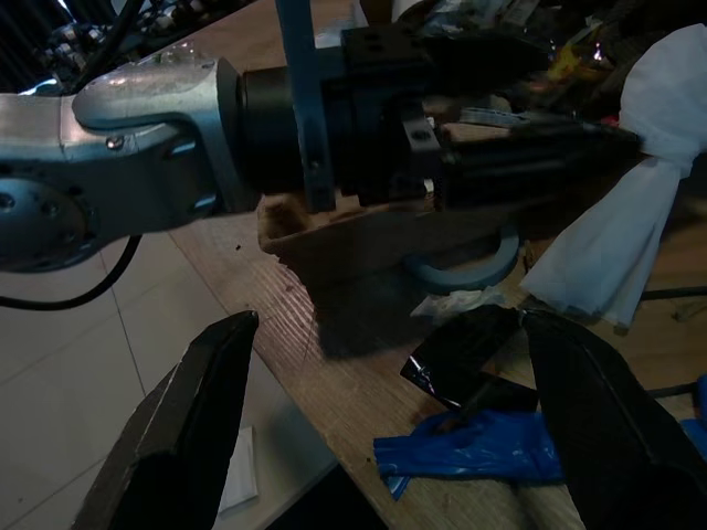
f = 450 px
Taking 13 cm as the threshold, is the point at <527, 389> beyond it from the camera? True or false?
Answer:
True.
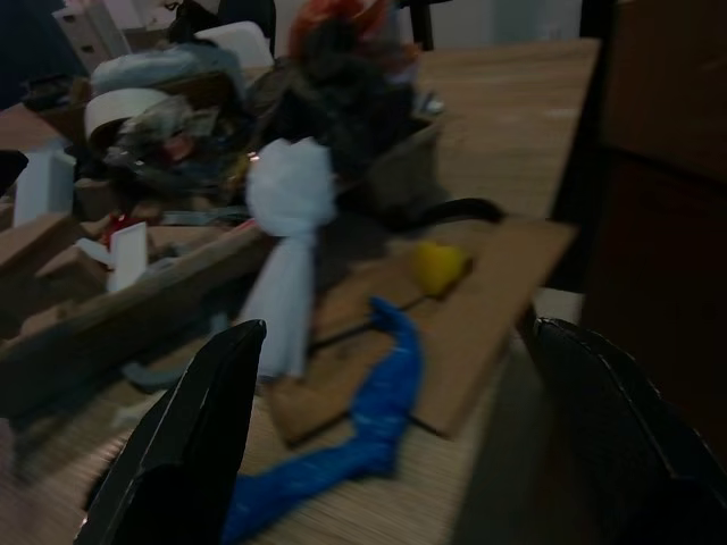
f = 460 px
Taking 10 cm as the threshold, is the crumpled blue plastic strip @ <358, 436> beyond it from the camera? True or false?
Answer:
True.
